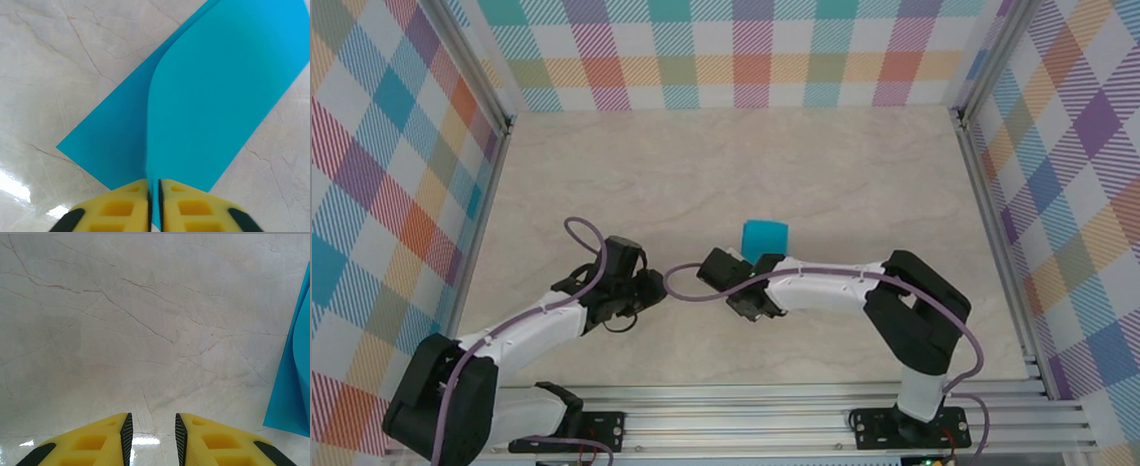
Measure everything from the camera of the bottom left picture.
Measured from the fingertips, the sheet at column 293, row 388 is 19.9 cm away.
